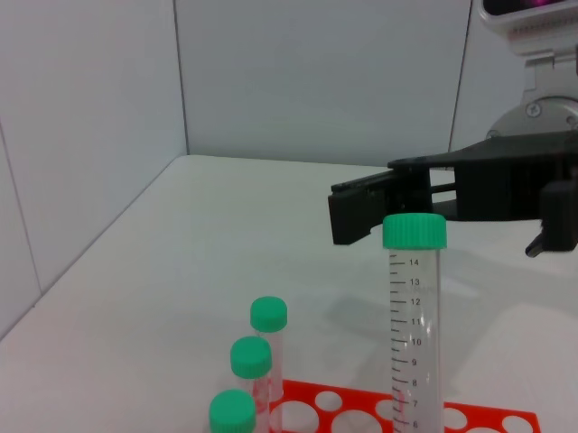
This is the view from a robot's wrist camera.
closest to lens, the spot at [215, 409] or the spot at [87, 405] = spot at [215, 409]
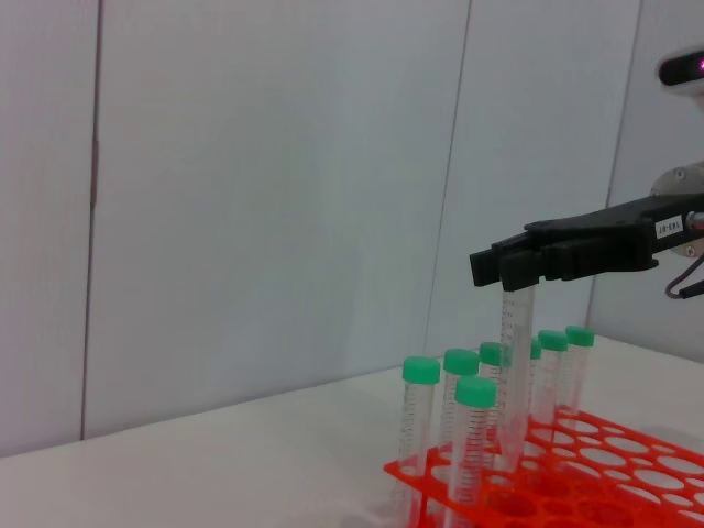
closest to lens, the rack at [615, 439] or the tube at [515, 363] = tube
